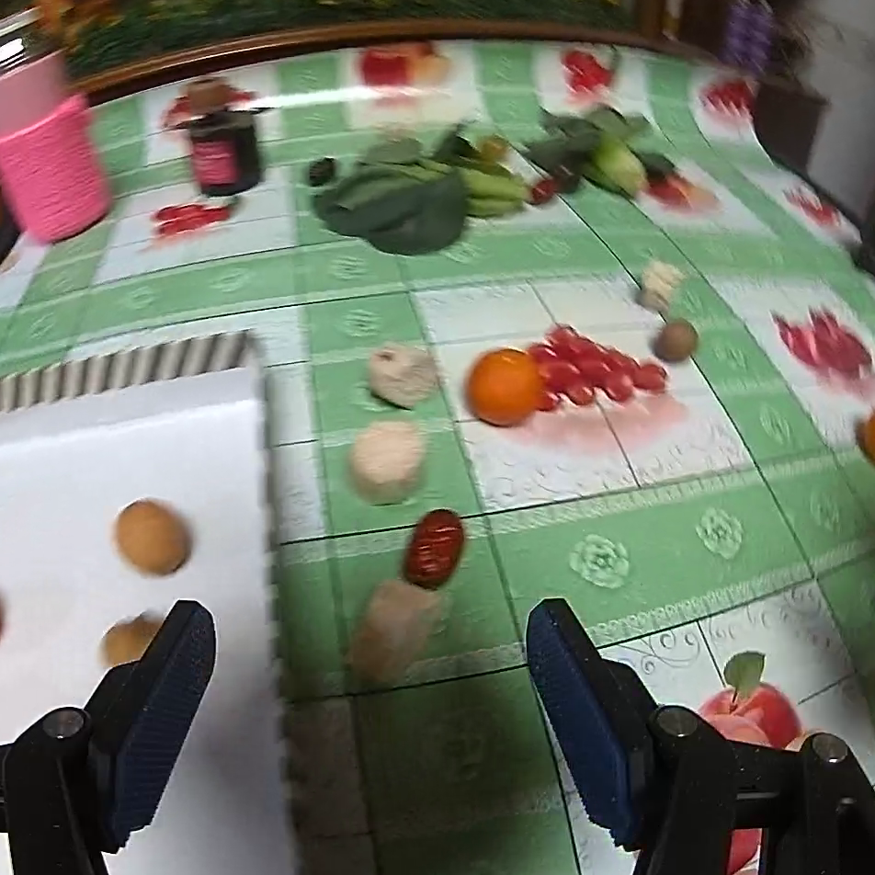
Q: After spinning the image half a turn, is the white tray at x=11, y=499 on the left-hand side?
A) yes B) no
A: B
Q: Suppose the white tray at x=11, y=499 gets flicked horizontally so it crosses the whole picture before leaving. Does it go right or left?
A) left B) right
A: B
